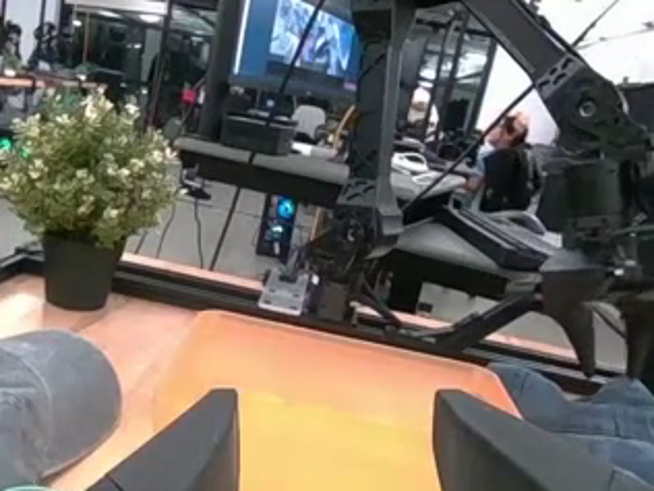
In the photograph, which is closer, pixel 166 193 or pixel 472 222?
pixel 166 193

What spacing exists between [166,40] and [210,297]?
4.670 m

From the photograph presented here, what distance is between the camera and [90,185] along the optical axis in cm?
60.8

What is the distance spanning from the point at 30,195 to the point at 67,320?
13.3 centimetres

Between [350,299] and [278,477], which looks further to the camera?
[350,299]

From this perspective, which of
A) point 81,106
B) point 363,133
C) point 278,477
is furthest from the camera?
point 363,133

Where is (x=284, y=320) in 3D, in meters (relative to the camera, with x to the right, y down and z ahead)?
(-0.052, 0.088, 0.781)

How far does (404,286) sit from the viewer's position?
1176mm

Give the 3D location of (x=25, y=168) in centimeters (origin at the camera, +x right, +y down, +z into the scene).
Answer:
(-28.1, -7.2, 60.6)

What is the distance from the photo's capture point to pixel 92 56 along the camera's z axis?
515.7cm

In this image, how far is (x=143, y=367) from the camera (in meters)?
0.595

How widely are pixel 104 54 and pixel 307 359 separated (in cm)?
506.4

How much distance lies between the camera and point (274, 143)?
1.258 m

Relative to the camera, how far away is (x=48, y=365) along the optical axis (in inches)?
18.09

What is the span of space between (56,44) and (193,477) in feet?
18.551

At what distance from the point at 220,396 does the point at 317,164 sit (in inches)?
46.73

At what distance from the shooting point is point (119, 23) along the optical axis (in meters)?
5.110

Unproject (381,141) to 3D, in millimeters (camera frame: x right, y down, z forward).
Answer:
(57, -112, 750)

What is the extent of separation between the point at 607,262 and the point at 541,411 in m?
0.166

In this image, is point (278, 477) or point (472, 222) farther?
point (472, 222)

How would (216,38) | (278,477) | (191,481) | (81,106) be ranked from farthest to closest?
(216,38) > (81,106) > (278,477) > (191,481)

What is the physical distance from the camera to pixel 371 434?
0.402 meters

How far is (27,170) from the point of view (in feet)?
1.986
